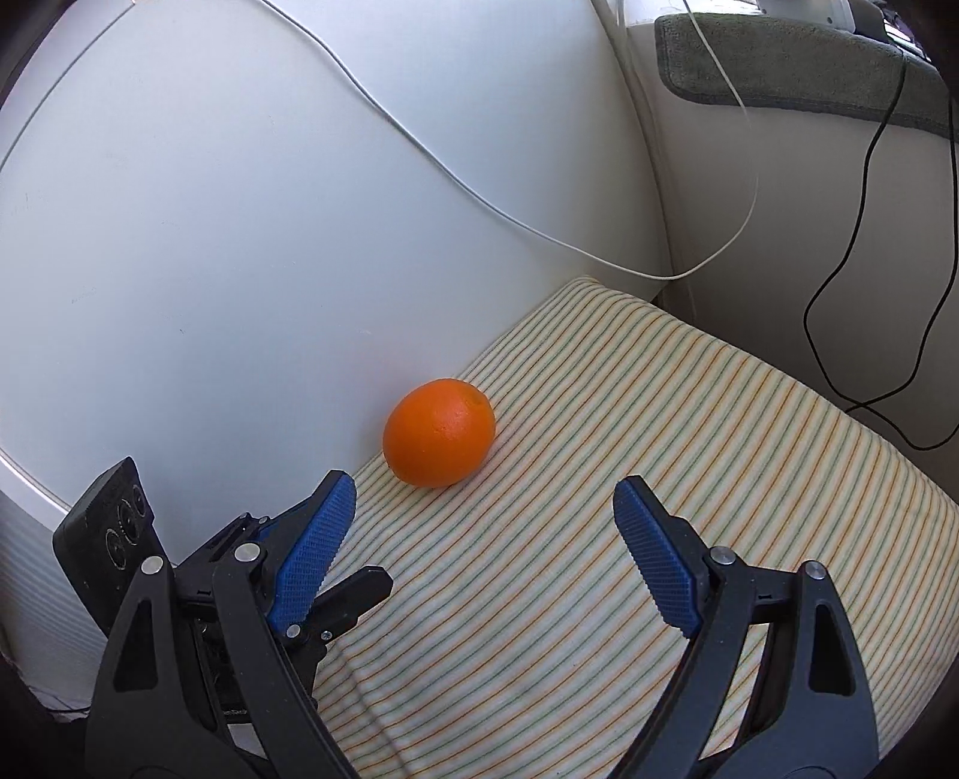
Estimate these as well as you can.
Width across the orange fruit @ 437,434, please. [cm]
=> 7.1 centimetres
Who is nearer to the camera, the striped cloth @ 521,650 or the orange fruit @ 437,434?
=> the striped cloth
